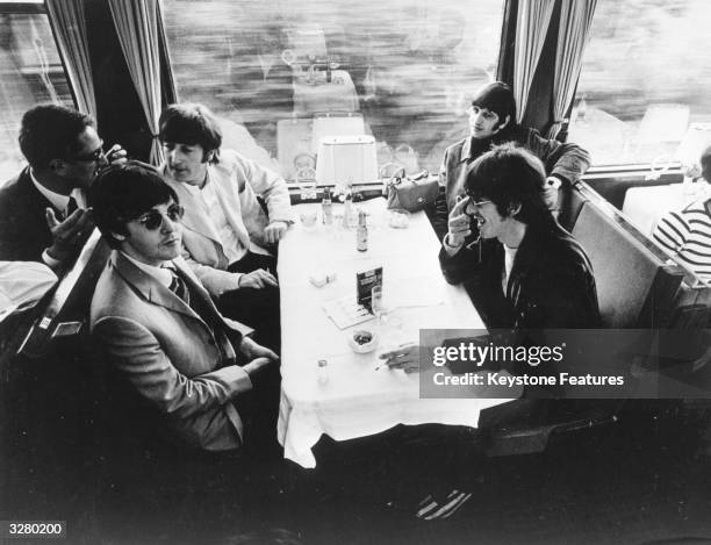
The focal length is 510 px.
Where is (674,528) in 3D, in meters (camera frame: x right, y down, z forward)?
(1.31, 1.05, 2.10)

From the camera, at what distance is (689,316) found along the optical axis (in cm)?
204

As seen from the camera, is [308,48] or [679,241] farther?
[308,48]

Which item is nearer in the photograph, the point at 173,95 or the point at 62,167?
the point at 62,167

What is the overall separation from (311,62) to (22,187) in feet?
5.74

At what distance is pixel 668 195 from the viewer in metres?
3.21

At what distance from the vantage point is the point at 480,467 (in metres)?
2.26

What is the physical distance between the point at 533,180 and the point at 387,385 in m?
0.95

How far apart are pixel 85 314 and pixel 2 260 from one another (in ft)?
1.64

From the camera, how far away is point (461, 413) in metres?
1.83

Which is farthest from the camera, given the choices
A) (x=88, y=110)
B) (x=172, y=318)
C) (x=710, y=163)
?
(x=88, y=110)

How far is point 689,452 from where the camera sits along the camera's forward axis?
238 centimetres

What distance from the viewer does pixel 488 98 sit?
2.79m

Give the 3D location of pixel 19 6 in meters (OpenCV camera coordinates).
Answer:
(-1.71, -1.35, 2.60)

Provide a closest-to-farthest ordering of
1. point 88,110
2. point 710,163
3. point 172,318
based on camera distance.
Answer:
1. point 172,318
2. point 710,163
3. point 88,110

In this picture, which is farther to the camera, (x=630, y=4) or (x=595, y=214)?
(x=630, y=4)

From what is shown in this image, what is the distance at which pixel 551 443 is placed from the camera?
7.80 feet

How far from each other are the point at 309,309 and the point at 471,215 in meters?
0.83

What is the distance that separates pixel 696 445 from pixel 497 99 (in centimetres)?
198

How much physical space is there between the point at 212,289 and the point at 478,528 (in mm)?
1603

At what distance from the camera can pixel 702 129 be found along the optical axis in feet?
10.1

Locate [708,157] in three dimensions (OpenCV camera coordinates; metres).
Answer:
(1.58, -0.52, 2.29)

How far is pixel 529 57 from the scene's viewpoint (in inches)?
121
